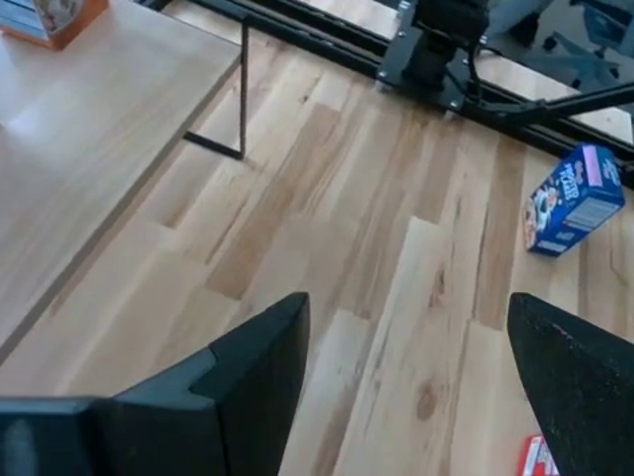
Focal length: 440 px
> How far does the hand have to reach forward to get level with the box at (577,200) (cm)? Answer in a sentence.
Measured along the approach axis, the fingertips are short of the box at (577,200) by 34.4cm.
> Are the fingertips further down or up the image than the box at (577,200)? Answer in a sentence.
The fingertips are further down in the image.
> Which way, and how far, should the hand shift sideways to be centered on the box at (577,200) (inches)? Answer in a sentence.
To line the gripper up with the box at (577,200), it needs to move 7.9in to the right.
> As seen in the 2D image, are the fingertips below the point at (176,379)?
No.
